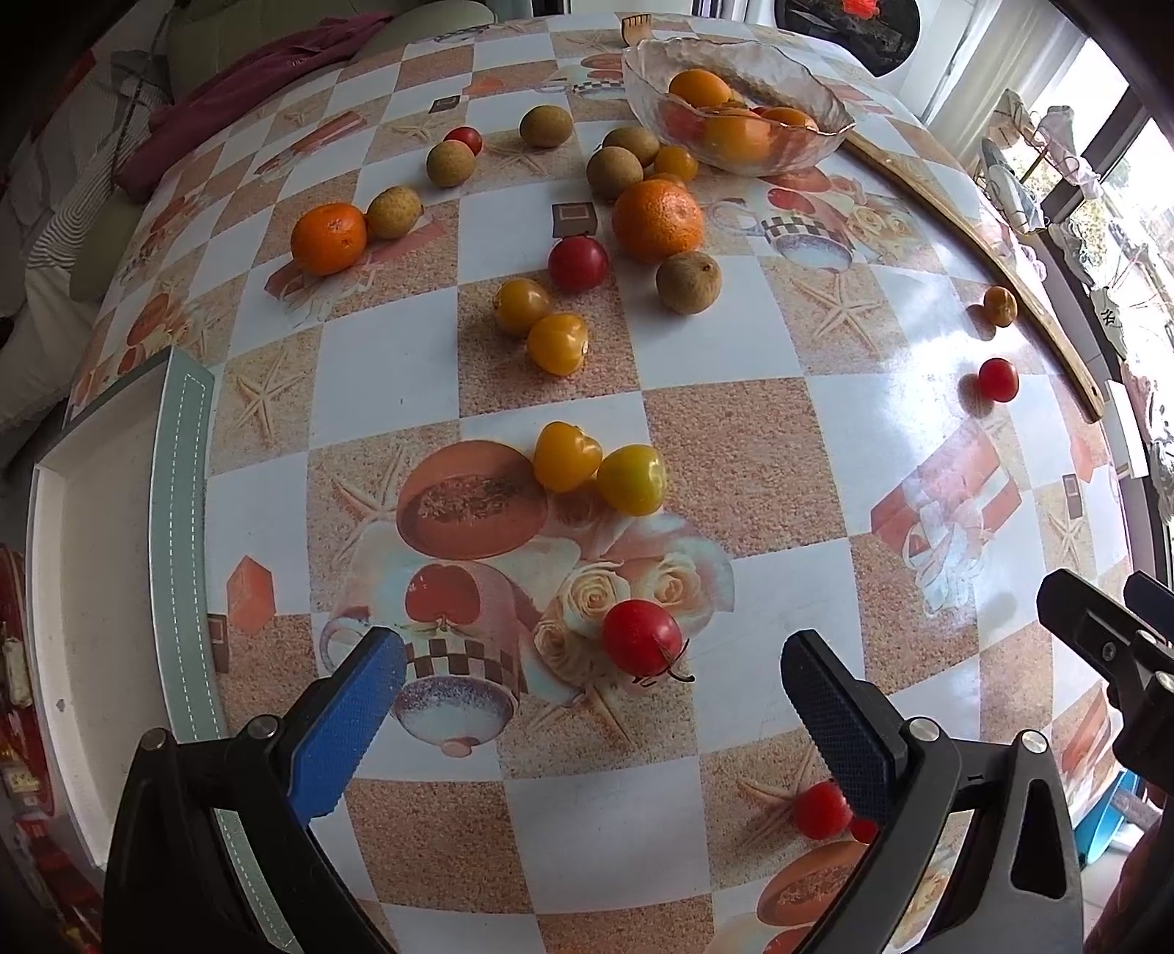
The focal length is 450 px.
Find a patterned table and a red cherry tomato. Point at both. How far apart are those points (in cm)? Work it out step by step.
Patterned table: at (734, 344), depth ≈ 16.2 cm
Red cherry tomato: at (642, 635), depth ≈ 12.4 cm
Offset in the image plane ≈ 10.7 cm
Depth offset = 16.2 − 12.4 = 3.8 cm
Distance = √(offset in the image plane² + depth offset²) = √(10.7² + 3.8²) = 11.4 cm
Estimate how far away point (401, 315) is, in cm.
16.8
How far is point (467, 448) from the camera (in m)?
0.155
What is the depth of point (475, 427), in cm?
15.6
